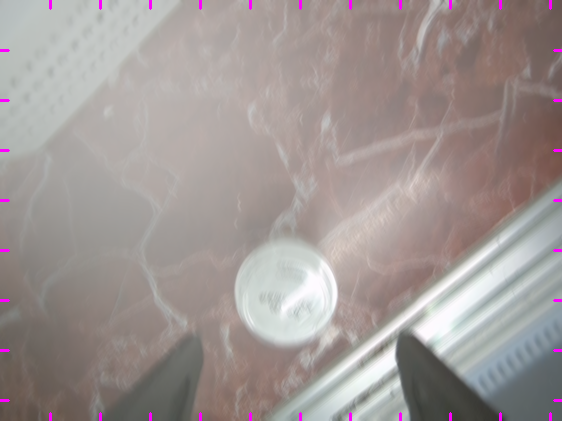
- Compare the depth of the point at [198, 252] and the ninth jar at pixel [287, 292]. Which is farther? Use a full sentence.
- Between the point at [198, 252] and the ninth jar at pixel [287, 292], the one lying at greater depth is the point at [198, 252].
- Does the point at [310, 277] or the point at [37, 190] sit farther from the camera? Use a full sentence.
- Depth comparison of the point at [310, 277] and the point at [37, 190]: the farther is the point at [37, 190].
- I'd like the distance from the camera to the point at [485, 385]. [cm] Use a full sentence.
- Seen from the camera, the point at [485, 385] lies at a depth of 22.5cm.
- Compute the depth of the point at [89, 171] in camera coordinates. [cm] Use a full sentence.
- The z-distance from the camera to the point at [89, 171] is 22.0cm.
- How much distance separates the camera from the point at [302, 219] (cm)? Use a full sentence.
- In camera coordinates, the point at [302, 219] has a depth of 21.4cm.
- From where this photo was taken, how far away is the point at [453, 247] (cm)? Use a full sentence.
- The point at [453, 247] has a depth from the camera of 20.9cm.
